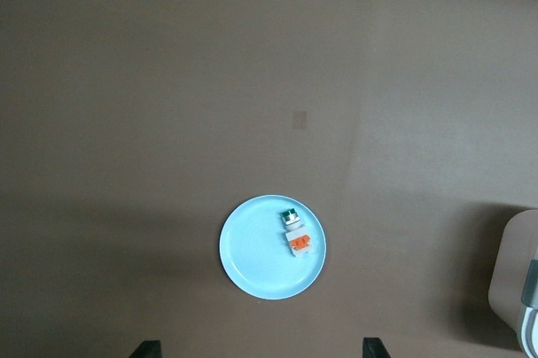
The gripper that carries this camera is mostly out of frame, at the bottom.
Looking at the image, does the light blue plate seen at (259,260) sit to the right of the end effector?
No.
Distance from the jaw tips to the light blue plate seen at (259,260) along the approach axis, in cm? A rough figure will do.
About 44 centimetres.
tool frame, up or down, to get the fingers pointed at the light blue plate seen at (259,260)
Down.
